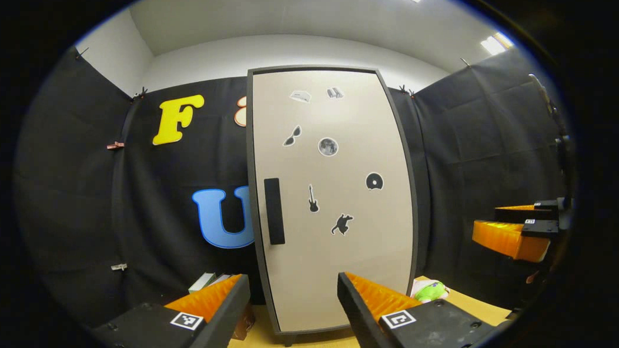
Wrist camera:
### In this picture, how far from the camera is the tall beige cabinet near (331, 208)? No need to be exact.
0.40 metres

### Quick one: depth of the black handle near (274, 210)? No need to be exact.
0.36 metres

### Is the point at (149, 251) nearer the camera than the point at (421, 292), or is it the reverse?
the point at (421, 292)

